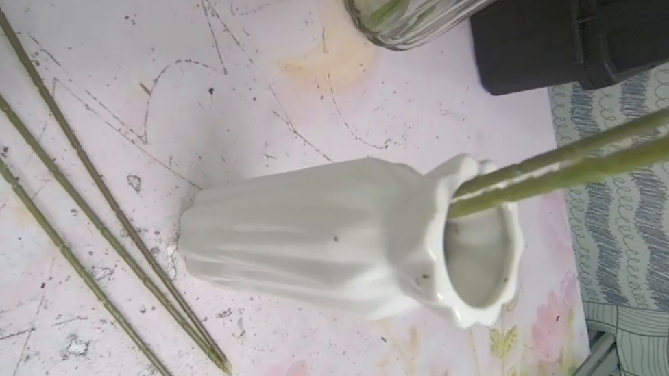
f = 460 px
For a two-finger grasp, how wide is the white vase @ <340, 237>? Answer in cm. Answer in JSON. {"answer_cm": 5.3}
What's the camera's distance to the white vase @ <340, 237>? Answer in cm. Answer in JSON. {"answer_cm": 16.2}
